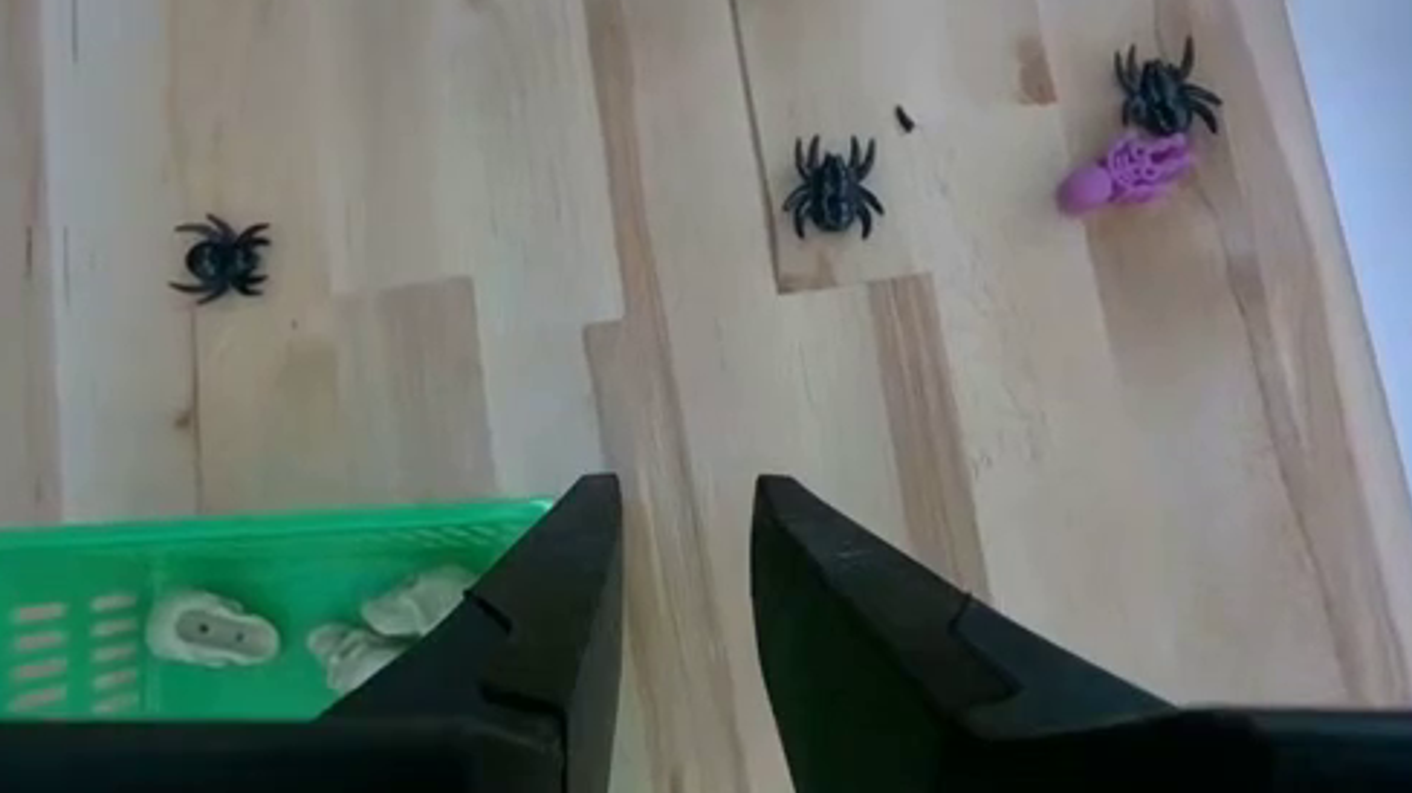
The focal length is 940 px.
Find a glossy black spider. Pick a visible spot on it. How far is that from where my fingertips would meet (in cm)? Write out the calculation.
Where the fingertips would meet: pixel (701, 530), depth ≈ 10.9 cm
Glossy black spider: pixel (227, 256), depth ≈ 28.4 cm
Forward = object depth - fingertip depth = 28.4 - 10.9 = 17.5 cm
Right of the fingertips ≈ -12.7 cm
Down from the fingertips ≈ -5.3 cm
Straight-line distance = √(forward² + right² + down²) = √(17.5² + (-12.7)² + (-5.3)²) = 22.3 cm
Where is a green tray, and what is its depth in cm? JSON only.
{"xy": [59, 583], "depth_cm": 24.0}
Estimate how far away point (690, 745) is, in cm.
25.3
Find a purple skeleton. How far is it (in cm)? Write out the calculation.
Position in the image: (1147, 160)
Opposite edges: (1067, 180), (1192, 158)
Apparent size = √((1192 - 1067)² + (180 - 158)²) = 127 px
Actual size ≈ 3.4 cm
Distance from the camera = focal length · actual size / apparent size = 940 · 3.4 / 127 = 25.2 cm
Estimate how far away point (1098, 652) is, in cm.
24.5
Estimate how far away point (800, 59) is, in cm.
27.5
